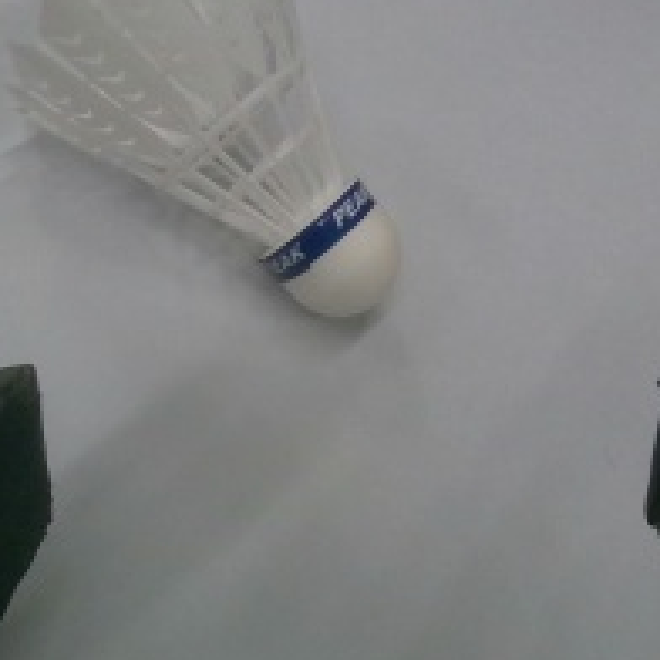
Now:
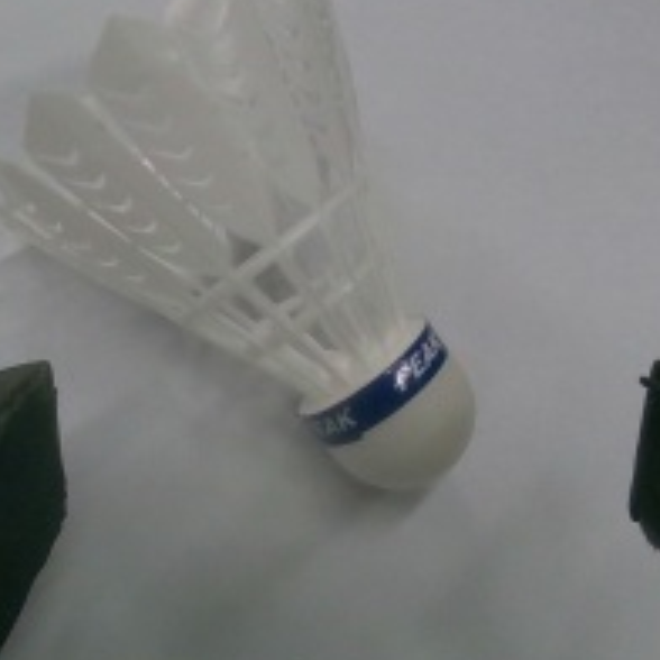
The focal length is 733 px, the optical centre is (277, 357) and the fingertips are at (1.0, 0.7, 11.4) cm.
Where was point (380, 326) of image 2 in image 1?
[320, 179]
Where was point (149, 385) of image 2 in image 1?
[138, 246]
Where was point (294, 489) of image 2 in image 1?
[259, 326]
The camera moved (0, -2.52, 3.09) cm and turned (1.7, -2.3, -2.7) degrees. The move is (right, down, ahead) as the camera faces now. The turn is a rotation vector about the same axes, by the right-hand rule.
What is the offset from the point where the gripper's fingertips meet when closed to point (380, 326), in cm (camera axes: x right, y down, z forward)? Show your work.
Same point in image 1: (320, 179)
Lens distortion: small
Corrected for the turn = (320, 179) rotated by (-1.7, 2.3, 2.7) degrees = (357, 204)
Parallax in y = 204 - 326 = -122 px
Pixels from centre = 204 - 357 = -153 px
Depth = (focal length * move down - pixels from centre * move ahead) / parallax = (733 * (-2.52) - (-153) * 3.09) / (-122) = (-1847.16 - (-472.77)) / (-122) = -1374.39 / (-122) = 11.3 cm
Right of the camera = (x - centre x) * depth / focal length = (380 - 277) * 11.3 / 733 = 1.6 cm
Down from the camera = (y - centre y) * depth / focal length = (326 - 357) * 11.3 / 733 = -0.5 cm
From the fingertips = (right, down, depth) - fingertips = (1.6, -0.5, 11.3) - (1.0, 0.7, 11.4) = (0.6, -1.2, -0.1) cm
Is that point where the fingertips would close? maybe
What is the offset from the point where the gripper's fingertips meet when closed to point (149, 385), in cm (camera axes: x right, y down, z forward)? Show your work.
Same point in image 1: (138, 246)
Lens distortion: small
Corrected for the turn = (138, 246) rotated by (-1.7, 2.3, 2.7) degrees = (174, 263)
Parallax in y = 263 - 385 = -122 px
Pixels from centre = 263 - 357 = -94 px
Depth = (focal length * move down - pixels from centre * move ahead) / parallax = (733 * (-2.52) - (-94) * 3.09) / (-122) = (-1847.16 - (-290.46)) / (-122) = -1556.7 / (-122) = 12.8 cm
Right of the camera = (x - centre x) * depth / focal length = (149 - 277) * 12.8 / 733 = -2.2 cm
Down from the camera = (y - centre y) * depth / focal length = (385 - 357) * 12.8 / 733 = 0.5 cm
From the fingertips = (right, down, depth) - fingertips = (-2.2, 0.5, 12.8) - (1.0, 0.7, 11.4) = (-3.2, -0.2, 1.4) cm
Is that point where the fingertips would close? maybe
